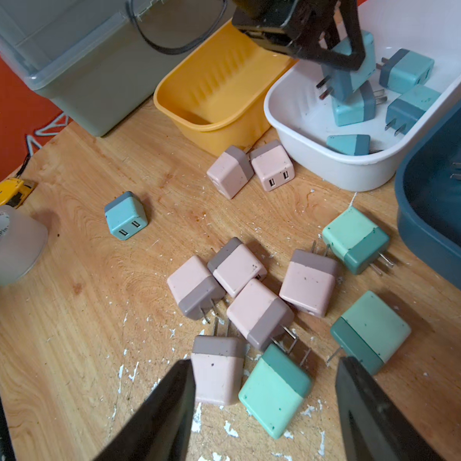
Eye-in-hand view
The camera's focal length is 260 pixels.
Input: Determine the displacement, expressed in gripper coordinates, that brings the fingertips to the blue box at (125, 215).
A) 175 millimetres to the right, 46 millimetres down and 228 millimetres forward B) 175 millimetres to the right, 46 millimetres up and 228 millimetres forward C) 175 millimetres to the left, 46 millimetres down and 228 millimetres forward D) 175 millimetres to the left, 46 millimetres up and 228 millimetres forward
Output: C
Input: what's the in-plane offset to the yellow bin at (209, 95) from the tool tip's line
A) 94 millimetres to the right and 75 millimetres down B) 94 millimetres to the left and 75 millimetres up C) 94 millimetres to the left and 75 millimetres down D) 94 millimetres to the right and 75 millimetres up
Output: B
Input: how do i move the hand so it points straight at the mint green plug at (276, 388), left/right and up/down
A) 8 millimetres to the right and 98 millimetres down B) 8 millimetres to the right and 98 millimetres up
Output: A
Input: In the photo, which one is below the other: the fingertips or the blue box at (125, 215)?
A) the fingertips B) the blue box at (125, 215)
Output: A
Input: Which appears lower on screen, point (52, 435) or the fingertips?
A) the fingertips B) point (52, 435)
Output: B
